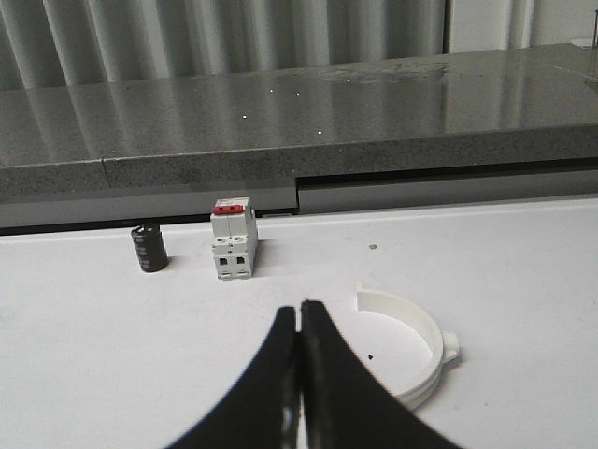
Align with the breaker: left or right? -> left
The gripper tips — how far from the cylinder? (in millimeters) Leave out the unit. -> 406
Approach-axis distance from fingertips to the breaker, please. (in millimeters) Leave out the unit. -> 335
